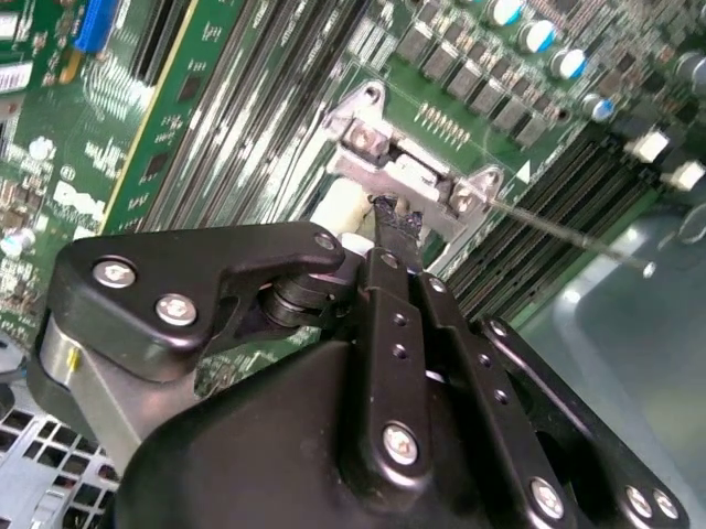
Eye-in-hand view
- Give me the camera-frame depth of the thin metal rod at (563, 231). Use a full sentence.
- The thin metal rod at (563, 231) sits 17.8 centimeters from the camera.
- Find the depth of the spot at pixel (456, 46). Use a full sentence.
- In this image, the depth of the spot at pixel (456, 46) is roughly 14.2 centimeters.
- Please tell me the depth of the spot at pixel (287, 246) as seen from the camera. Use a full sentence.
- The camera sees the spot at pixel (287, 246) at a depth of 10.3 centimeters.
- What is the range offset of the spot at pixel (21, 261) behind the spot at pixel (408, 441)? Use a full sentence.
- In this image, the spot at pixel (21, 261) is behind the spot at pixel (408, 441) by roughly 12.5 centimeters.
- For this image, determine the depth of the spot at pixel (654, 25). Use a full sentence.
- From the viewpoint of this photo, the spot at pixel (654, 25) is 14.1 centimeters away.
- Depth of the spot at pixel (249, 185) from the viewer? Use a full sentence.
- Along the camera's viewing axis, the spot at pixel (249, 185) is 16.8 centimeters out.
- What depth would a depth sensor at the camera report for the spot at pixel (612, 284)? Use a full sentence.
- The camera sees the spot at pixel (612, 284) at a depth of 18.0 centimeters.
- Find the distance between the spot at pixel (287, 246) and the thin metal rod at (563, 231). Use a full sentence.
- The direct distance between the spot at pixel (287, 246) and the thin metal rod at (563, 231) works out to 12.7 centimeters.
